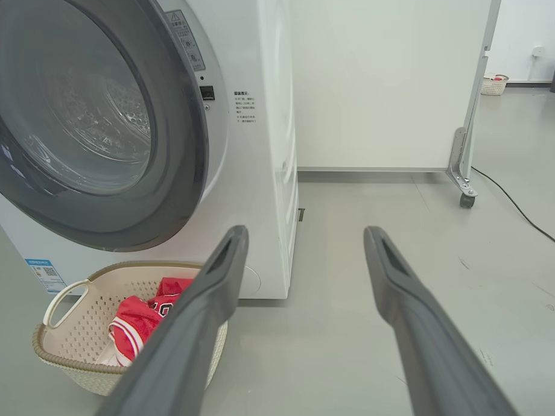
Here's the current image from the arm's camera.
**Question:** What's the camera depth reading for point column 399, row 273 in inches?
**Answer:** 3.1 inches.

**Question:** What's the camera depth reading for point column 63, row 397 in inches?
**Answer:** 20.4 inches.

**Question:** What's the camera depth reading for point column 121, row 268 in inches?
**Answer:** 24.1 inches.

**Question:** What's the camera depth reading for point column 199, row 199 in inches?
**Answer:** 18.1 inches.

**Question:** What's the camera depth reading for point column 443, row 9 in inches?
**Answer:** 33.9 inches.

